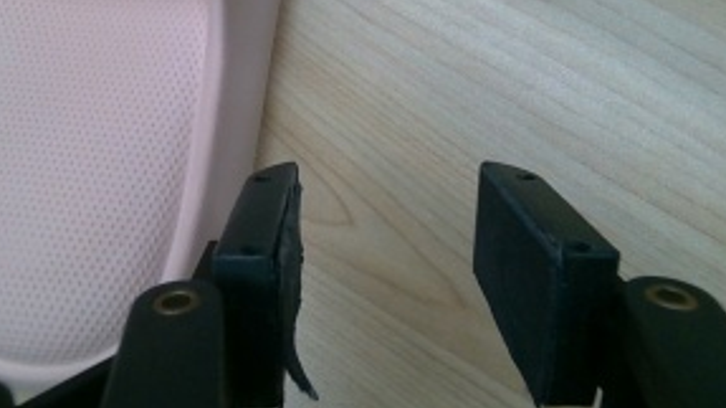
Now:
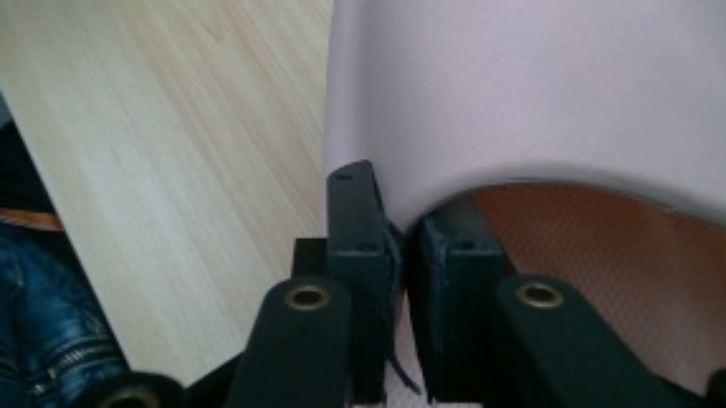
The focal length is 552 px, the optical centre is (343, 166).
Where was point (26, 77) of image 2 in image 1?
out of view
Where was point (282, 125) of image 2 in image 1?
out of view
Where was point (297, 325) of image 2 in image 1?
on the gripper
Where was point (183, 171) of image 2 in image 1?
out of view
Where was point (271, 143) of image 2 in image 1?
out of view
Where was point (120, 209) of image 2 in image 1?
out of view
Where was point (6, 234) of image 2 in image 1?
out of view
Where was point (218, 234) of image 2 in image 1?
out of view
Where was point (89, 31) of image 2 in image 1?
out of view
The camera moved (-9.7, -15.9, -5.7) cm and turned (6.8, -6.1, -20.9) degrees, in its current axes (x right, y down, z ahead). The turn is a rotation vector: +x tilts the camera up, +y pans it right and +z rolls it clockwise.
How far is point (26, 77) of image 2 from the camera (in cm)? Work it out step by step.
Same point in image 1: out of view, so can't triangulate
Depth by eye ≈ 32.4 cm
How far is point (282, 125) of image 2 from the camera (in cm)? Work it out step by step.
Same point in image 1: out of view, so can't triangulate
Depth by eye ≈ 29.7 cm
